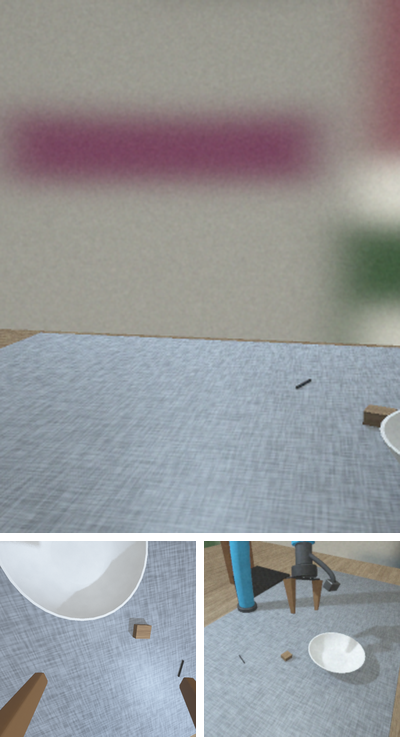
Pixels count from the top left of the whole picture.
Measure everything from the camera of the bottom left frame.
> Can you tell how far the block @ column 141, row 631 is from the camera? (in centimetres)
23.0
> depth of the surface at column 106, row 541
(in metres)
0.194
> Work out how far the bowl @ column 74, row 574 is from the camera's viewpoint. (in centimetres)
20.0
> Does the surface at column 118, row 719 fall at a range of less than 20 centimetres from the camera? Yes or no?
no
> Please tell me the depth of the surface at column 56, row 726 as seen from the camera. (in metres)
0.268
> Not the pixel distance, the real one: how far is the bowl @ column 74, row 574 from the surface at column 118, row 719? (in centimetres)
31.0
